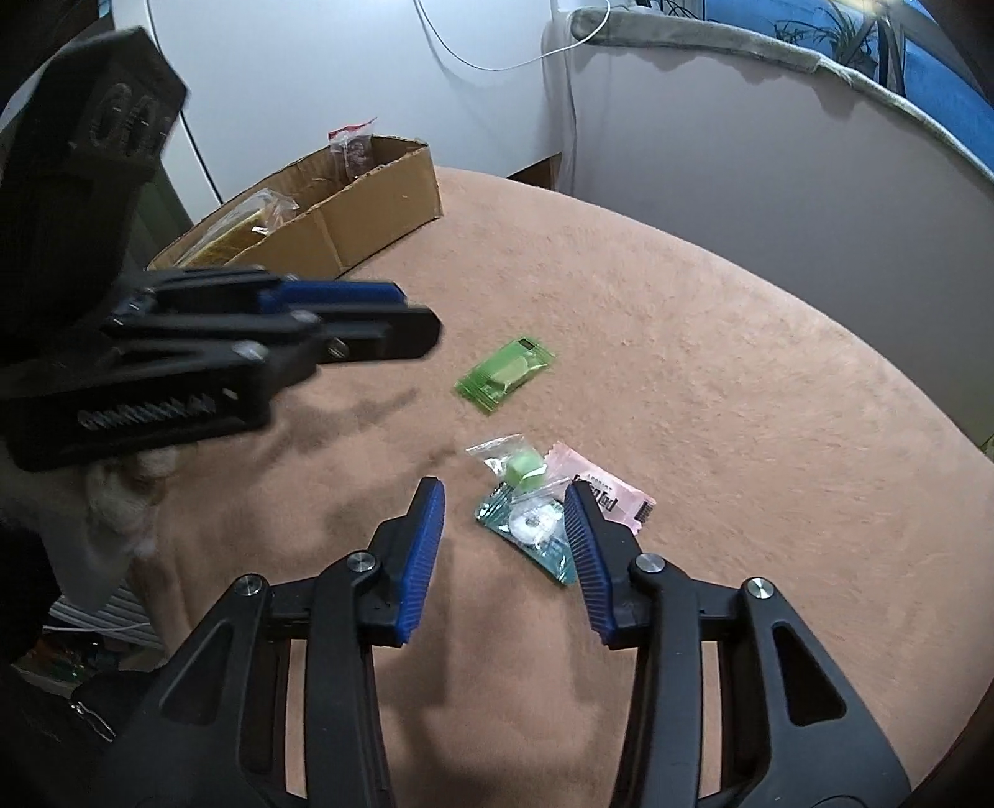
Which lies at a shorter distance from the camera: the pink packet at column 622, row 503 or the green packet at column 522, row 357? Answer in JSON. -> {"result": "pink packet"}
Give me the longest visible dimension of the green packet at column 522, row 357. (in cm) Answer in JSON. -> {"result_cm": 5}
How much is the distance from the green packet at column 522, row 357 to the pink packet at column 622, row 503? (in cm) Answer in JSON. -> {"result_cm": 9}
